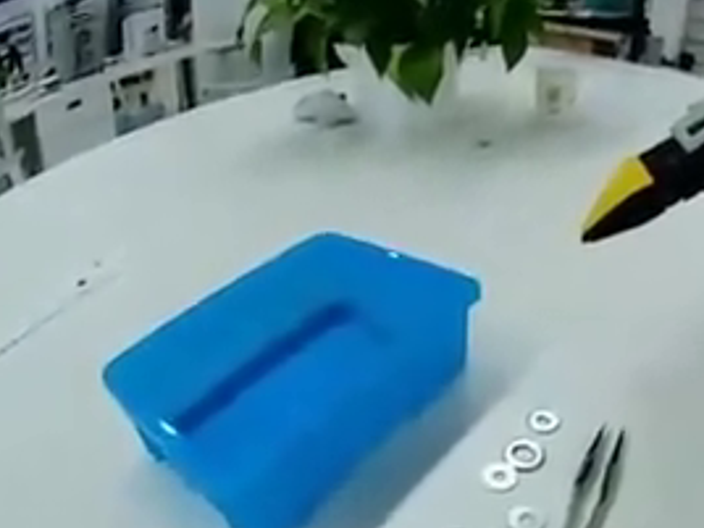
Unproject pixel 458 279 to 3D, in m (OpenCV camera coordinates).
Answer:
(0.056, 0.008, 0.288)

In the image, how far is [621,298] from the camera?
0.35 meters

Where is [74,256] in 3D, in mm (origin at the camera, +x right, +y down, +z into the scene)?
(-299, -25, 538)

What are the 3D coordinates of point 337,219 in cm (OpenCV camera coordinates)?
(-1.4, -4.1, 50.6)

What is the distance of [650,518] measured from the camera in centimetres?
19.2

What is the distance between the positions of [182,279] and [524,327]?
277mm

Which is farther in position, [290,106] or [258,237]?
[290,106]

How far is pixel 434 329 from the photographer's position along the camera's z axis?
25.9cm

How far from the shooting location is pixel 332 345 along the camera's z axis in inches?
13.18

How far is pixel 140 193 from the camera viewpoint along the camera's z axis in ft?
2.22

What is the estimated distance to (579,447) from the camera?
0.24 metres

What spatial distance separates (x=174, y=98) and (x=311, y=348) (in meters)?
3.64

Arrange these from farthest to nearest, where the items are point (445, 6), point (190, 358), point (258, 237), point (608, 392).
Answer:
point (445, 6) > point (258, 237) > point (190, 358) > point (608, 392)

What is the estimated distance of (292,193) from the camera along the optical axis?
58.3 centimetres

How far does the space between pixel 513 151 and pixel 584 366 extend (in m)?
0.42

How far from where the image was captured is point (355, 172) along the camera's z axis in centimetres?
62.3

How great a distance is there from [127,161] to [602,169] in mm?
715

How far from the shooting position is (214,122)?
99.6 cm

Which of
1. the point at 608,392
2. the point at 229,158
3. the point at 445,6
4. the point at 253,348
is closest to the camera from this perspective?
the point at 608,392

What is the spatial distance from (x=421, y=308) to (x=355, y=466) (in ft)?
0.34

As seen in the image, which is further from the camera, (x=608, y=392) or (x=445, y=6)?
(x=445, y=6)

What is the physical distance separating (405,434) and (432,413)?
0.02 metres

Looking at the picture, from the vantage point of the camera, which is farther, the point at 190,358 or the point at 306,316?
the point at 306,316
